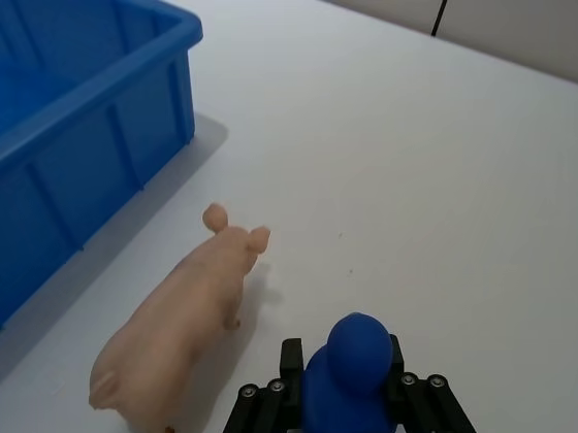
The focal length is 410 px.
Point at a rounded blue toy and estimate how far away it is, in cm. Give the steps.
Position in the image: (358, 332)
Opposite edges: (303, 376), (388, 373)
Size in pixels = sqrt((388 - 303)^2 + (376 - 373)^2) = 85 px
True size: about 3.2 cm
Depth = focal length * true size / size in pixels = 410 * 3.2 / 85 = 15.4 cm
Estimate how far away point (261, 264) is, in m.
0.22
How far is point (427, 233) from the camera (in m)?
0.25
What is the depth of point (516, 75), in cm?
39.1
